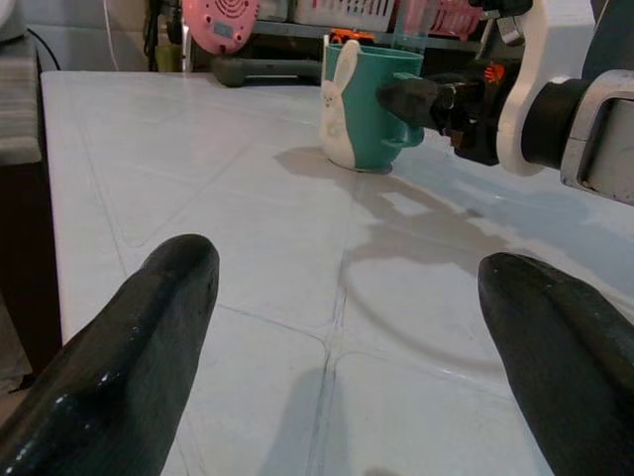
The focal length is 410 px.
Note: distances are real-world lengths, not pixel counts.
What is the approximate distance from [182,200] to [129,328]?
225 millimetres

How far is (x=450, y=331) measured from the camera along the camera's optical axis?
0.622 ft

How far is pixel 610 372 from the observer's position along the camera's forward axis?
6.1 cm

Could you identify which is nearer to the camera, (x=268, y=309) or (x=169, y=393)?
(x=169, y=393)

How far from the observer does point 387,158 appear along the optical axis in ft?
1.116

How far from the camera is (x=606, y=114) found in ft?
0.638

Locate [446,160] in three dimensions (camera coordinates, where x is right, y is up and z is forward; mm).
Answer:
(130, 80, 416)

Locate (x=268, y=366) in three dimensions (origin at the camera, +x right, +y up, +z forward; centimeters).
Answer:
(-2.1, -5.1, 16.0)

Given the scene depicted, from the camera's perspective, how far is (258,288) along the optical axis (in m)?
0.202

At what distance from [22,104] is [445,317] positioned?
18.34 inches

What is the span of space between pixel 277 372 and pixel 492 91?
190 millimetres

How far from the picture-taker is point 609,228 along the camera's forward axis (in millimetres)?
314

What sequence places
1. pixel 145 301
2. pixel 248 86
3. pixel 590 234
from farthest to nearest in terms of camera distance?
pixel 248 86 > pixel 590 234 > pixel 145 301

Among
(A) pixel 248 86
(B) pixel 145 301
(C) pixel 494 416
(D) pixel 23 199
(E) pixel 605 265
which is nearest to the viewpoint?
(B) pixel 145 301

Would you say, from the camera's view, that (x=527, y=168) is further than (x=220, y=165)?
No

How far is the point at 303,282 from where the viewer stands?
0.210m

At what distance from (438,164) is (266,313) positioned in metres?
0.279

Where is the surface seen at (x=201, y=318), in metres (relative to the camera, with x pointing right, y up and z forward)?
(-0.026, -0.018, 0.089)

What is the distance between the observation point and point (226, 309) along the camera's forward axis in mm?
185

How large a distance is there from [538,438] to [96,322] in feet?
0.274

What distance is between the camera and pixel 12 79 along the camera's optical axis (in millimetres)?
492

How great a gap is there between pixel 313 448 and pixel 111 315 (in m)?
0.093

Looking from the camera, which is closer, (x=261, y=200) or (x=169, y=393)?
(x=169, y=393)
